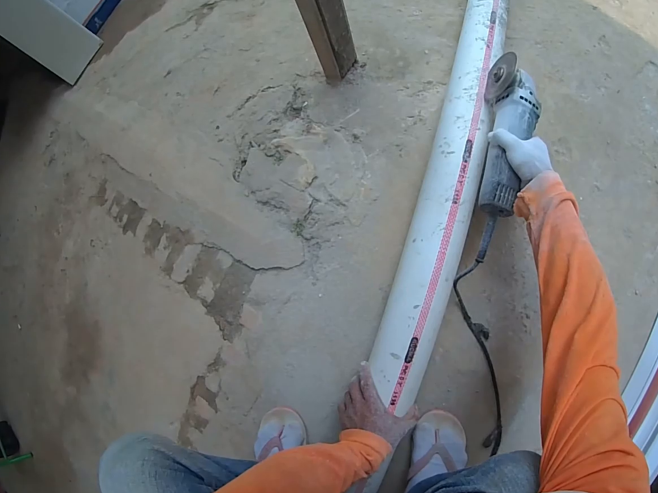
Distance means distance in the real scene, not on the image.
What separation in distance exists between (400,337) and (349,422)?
145 millimetres

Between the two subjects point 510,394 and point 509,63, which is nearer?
point 509,63

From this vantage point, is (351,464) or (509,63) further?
(509,63)

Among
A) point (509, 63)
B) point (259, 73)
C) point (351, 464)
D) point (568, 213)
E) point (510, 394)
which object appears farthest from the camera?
point (259, 73)

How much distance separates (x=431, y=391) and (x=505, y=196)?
34.0 cm

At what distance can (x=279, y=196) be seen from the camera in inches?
24.65

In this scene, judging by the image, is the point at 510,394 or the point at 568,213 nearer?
the point at 568,213

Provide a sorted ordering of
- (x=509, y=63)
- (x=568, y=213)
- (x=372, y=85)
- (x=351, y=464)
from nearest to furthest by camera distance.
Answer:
(x=568, y=213) → (x=351, y=464) → (x=509, y=63) → (x=372, y=85)

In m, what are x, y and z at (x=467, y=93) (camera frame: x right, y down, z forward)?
(0.220, -0.252, 0.491)

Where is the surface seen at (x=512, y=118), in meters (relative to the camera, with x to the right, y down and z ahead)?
(0.260, -0.187, 0.426)

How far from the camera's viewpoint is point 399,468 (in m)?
0.529

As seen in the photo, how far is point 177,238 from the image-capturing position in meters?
0.702

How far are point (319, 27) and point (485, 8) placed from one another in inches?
13.03

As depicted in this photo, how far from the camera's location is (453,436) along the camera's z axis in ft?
1.632

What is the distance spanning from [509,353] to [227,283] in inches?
21.05

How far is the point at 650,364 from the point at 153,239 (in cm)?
107.2

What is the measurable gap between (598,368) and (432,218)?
1.019 feet

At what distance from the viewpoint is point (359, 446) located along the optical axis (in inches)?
16.00

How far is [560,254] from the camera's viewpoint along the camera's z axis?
32.3cm

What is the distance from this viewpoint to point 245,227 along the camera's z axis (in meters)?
0.654

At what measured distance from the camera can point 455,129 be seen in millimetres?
490

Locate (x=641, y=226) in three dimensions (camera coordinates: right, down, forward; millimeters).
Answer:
(598, -46, 466)

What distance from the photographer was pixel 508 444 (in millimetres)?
481
